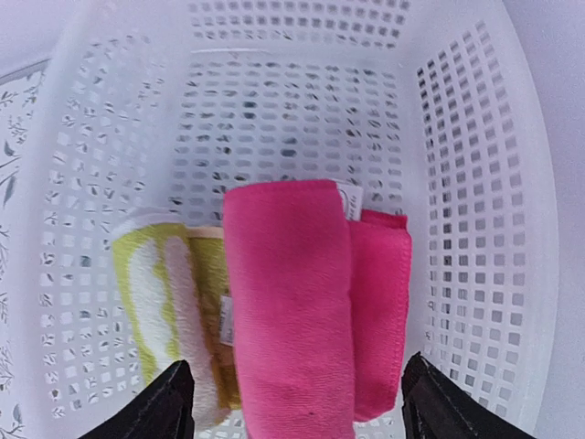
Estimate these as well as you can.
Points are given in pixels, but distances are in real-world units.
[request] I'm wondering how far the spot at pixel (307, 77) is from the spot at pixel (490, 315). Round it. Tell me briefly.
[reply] 21 centimeters
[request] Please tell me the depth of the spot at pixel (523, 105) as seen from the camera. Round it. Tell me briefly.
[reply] The spot at pixel (523, 105) sits about 13 centimeters away.
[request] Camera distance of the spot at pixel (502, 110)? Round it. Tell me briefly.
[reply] It's 14 centimeters away.
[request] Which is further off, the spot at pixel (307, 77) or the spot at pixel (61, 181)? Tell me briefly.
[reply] The spot at pixel (307, 77) is the more distant one.
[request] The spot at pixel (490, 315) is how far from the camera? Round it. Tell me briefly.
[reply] Somewhere near 14 centimeters.
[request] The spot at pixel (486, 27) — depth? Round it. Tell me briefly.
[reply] 14 centimeters or so.
